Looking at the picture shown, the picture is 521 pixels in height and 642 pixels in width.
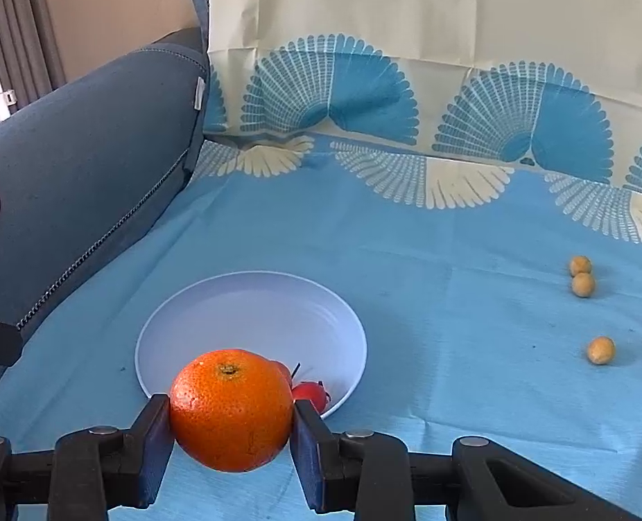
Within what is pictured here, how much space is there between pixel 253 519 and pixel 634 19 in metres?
0.752

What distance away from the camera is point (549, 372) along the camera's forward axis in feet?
1.426

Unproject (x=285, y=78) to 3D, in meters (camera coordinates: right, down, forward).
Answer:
(-0.044, -0.261, 0.716)

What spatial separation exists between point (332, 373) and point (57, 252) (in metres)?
0.296

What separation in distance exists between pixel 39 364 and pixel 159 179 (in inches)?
12.70

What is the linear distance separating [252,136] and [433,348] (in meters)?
0.447

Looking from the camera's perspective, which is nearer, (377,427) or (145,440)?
(145,440)

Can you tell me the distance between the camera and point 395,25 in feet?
2.166

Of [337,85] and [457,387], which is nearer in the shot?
[457,387]

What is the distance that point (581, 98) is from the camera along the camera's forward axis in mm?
642

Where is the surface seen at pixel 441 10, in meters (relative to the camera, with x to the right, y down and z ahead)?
(0.176, -0.339, 0.640)

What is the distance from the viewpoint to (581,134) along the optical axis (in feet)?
2.174

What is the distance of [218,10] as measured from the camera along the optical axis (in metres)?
0.708

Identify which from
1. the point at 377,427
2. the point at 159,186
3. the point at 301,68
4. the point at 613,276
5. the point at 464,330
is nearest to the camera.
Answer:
the point at 377,427

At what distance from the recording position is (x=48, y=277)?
46.3cm

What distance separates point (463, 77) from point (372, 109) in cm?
14.0

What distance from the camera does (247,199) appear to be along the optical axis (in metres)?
0.659

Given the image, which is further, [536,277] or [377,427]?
[536,277]

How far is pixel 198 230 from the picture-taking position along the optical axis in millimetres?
597

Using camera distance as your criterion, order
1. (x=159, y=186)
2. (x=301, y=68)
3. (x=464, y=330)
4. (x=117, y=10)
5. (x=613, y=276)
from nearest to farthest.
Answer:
(x=464, y=330)
(x=613, y=276)
(x=159, y=186)
(x=301, y=68)
(x=117, y=10)

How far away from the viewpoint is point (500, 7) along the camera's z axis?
62.0cm

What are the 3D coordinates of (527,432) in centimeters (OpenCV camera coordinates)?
(17.2, 13.5, 38.4)

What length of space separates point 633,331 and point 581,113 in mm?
331
